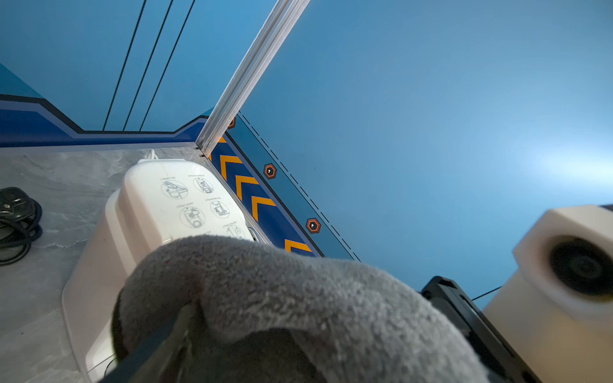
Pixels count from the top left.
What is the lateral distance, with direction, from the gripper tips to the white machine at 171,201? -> Left: 12.3 cm
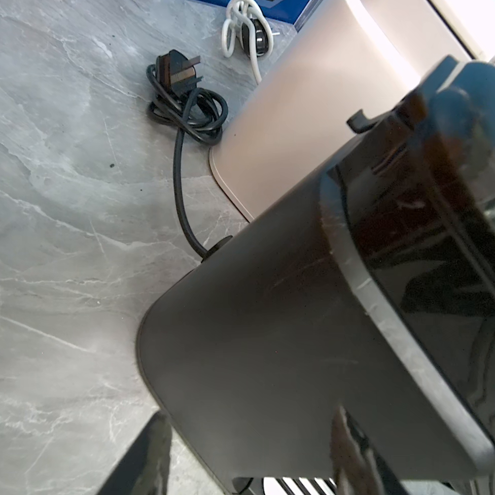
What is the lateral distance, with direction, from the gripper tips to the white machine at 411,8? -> Right: 9.6 cm
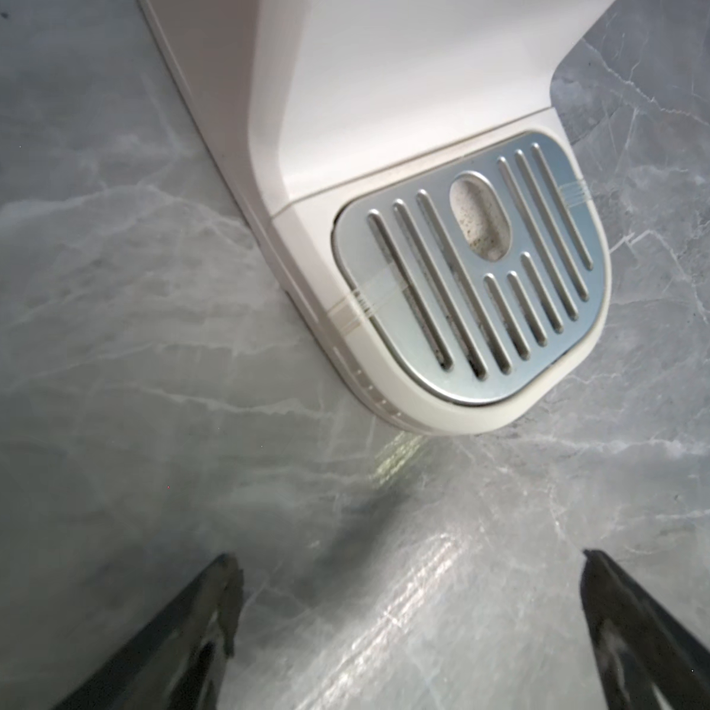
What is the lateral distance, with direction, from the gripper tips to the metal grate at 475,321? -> Right: 2.0 cm
